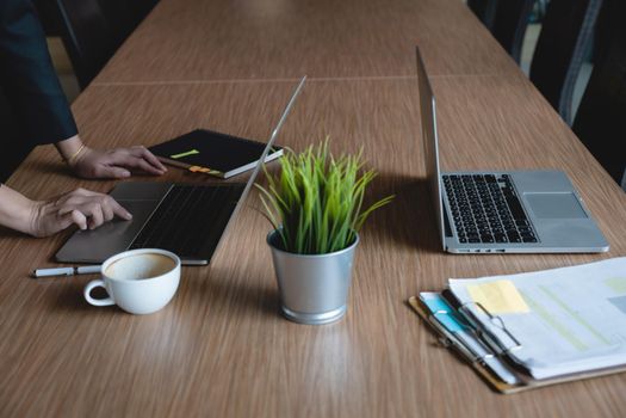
How distant is the laptop keyboard at x=190, y=219 from the black notebook at x=212, y=153? Report lengths in centimeters. Roughly is fine. Don't use digits.
Answer:
Twenty-five centimetres.
Range to the black notebook at x=212, y=153? Report lengths in centimeters. Roughly is fine. Don't use digits.
Answer:
One hundred seventy centimetres.
What distance separates the silver plant pot at x=313, y=283 from the camera? Report lengths in centimeters. Roughly is fine. Don't use digits.
Answer:
One hundred twenty-one centimetres.
